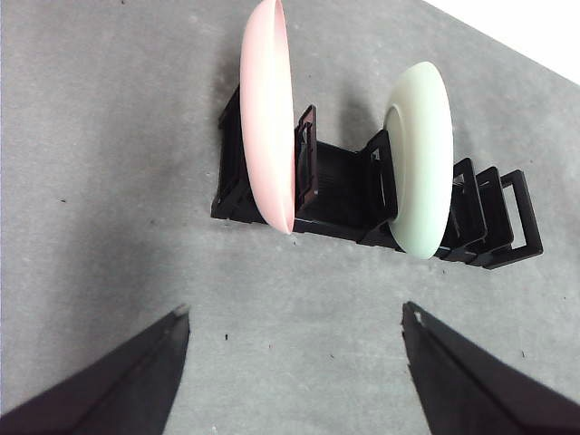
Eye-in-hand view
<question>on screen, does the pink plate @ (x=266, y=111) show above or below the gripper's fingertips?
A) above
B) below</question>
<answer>A</answer>
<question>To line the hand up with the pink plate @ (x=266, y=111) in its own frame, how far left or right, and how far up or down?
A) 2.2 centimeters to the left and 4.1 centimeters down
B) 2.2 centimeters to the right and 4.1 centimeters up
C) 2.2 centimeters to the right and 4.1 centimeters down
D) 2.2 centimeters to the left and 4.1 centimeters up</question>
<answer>D</answer>
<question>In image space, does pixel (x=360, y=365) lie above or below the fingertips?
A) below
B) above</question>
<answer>A</answer>
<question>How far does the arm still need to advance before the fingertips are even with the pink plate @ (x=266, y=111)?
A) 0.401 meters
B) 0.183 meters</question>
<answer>B</answer>
